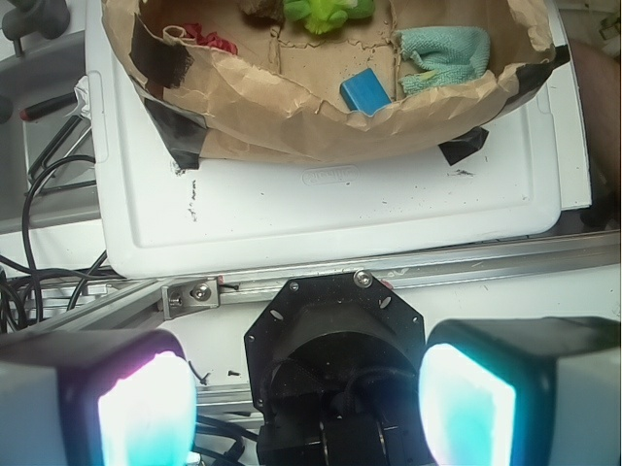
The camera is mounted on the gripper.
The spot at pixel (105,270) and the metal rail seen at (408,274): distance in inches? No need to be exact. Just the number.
12

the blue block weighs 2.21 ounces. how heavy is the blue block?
the blue block weighs 2.21 ounces.

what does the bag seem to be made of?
it looks like it's made of brown paper.

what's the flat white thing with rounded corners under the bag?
it looks like a white plastic lid, maybe from a storage bin.

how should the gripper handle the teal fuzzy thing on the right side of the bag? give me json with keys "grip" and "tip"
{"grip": "gentle pinch on a raised fold", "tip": "lift it slowly so it doesn't drag the paper along"}

